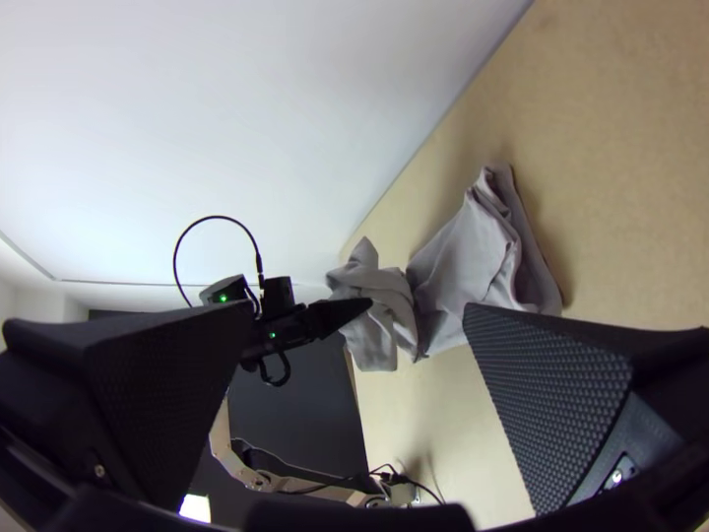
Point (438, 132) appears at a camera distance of 530 mm.
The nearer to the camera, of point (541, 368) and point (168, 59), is point (541, 368).
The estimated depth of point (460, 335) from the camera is 504 mm.
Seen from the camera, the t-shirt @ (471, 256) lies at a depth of 469 mm.
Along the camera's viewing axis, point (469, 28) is 370 mm out.
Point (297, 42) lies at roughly 375 mm from the camera.
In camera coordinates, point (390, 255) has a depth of 734 mm.
